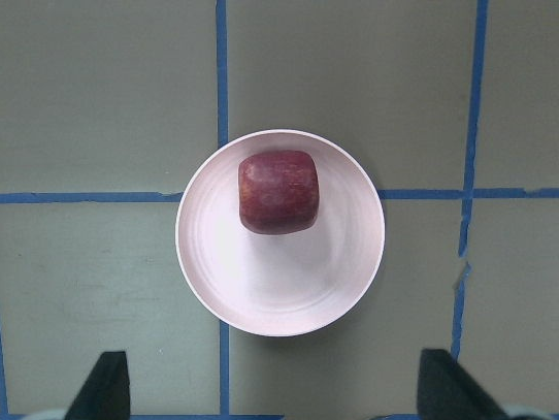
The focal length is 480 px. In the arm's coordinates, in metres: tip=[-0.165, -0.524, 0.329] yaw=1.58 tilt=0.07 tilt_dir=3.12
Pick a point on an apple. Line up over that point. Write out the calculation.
Apple: pixel (277, 181)
Spot straight below the gripper: (256, 241)
Error right in the picture ≈ 0.017 m
Error up in the picture ≈ 0.059 m
Picture right, in the arm's axes = (cos(yaw), sin(yaw)) = (cos(1.58), sin(1.58)) = (-0.009, 1.000)
Picture up, in the arm's axes = (-sin(yaw), cos(yaw)) = (-1.000, -0.009)
Move = error right * picture right + error up * picture up = 0.017 * (-0.009, 1.000) + 0.059 * (-1.000, -0.009) = (-0.059, 0.016) m
Goal = tip + move = (-0.165, -0.524) + (-0.059, 0.016) = (-0.224, -0.508) m
Length of the move = sqrt((-0.059)^2 + 0.016^2) = 0.061 m
Already lined up (within 0.02 m)? 0.061 >= 0.02, so no
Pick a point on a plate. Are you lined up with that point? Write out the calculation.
Plate: pixel (277, 286)
Spot straight below the gripper: (256, 241)
Error right in the picture ≈ 0.021 m
Error up in the picture ≈ -0.046 m
Picture right, in the arm's axes = (cos(yaw), sin(yaw)) = (cos(1.58), sin(1.58)) = (-0.009, 1.000)
Picture up, in the arm's axes = (-sin(yaw), cos(yaw)) = (-1.000, -0.009)
Move = error right * picture right + error up * picture up = 0.021 * (-0.009, 1.000) + (-0.046) * (-1.000, -0.009) = (0.046, 0.021) m
Goal = tip + move = (-0.165, -0.524) + (0.046, 0.021) = (-0.119, -0.503) m
Length of the move = sqrt(0.046^2 + 0.021^2) = 0.051 m
Lined up (within 0.02 m)? 0.051 >= 0.02, so no
